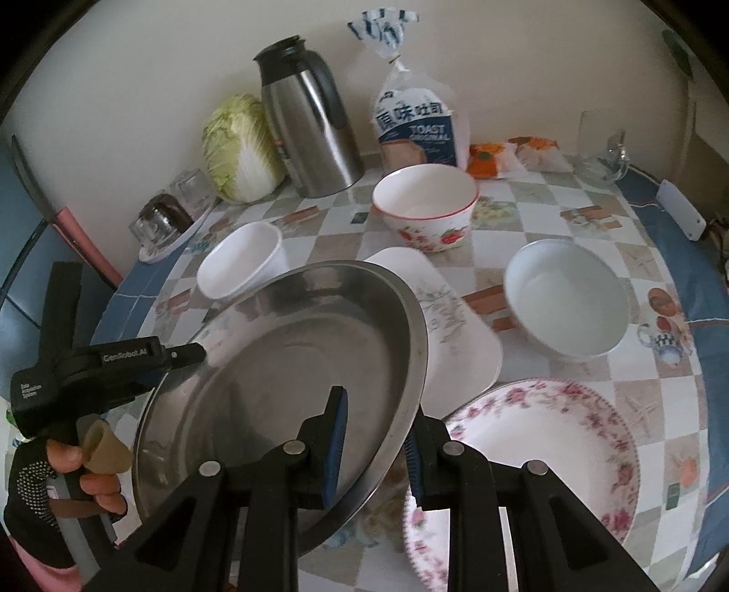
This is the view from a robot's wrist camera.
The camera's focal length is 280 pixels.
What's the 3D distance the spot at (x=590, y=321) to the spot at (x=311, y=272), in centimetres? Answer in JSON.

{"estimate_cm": 23.3}

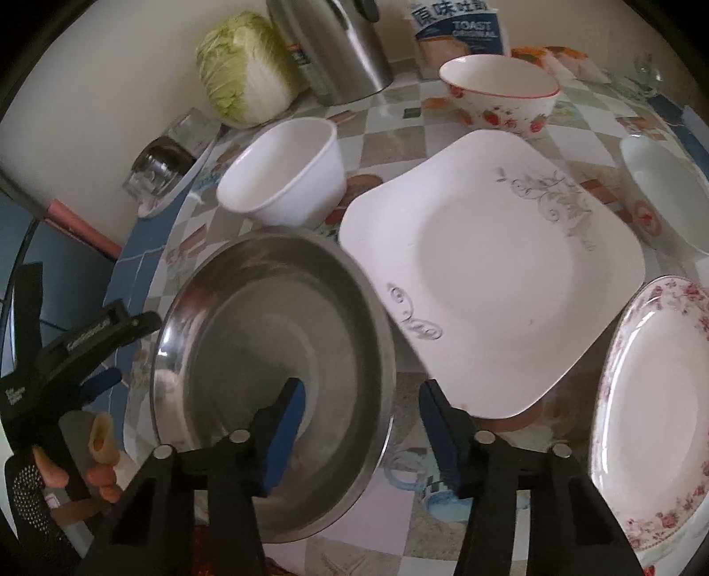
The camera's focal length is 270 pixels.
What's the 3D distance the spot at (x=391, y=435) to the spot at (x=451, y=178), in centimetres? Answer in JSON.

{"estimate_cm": 18.3}

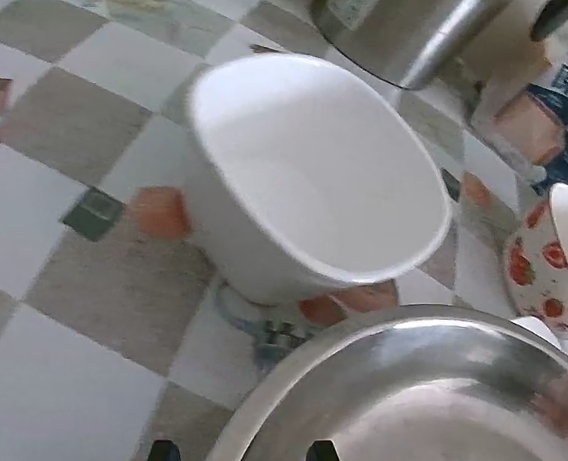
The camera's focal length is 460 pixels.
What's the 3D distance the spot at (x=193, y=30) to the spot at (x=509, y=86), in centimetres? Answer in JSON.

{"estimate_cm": 26.0}

